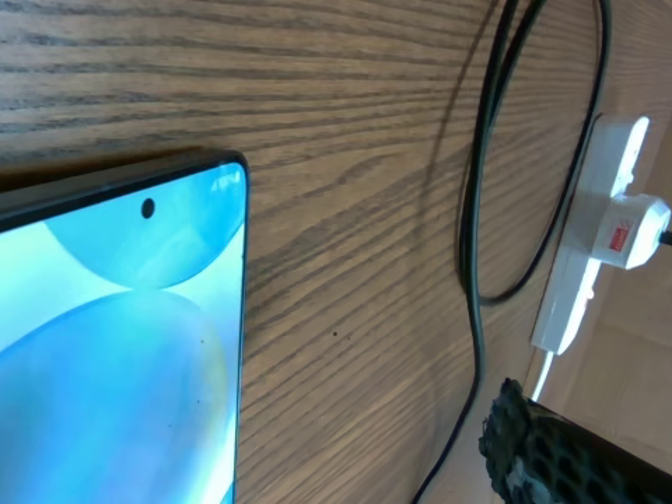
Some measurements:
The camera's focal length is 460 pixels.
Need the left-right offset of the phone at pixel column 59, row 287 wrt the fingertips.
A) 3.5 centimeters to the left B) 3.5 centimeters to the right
A) 3.5 centimeters to the left
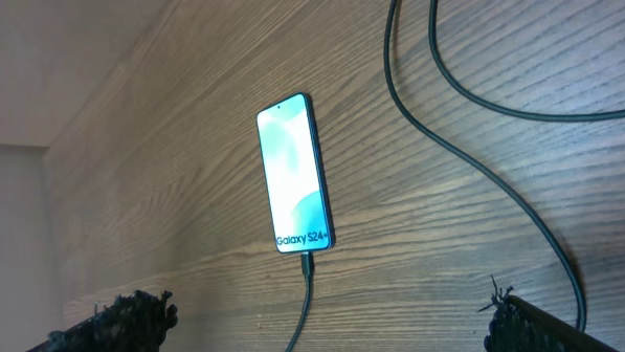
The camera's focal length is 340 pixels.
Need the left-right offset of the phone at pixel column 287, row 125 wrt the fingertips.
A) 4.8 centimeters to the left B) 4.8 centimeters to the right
A) 4.8 centimeters to the left
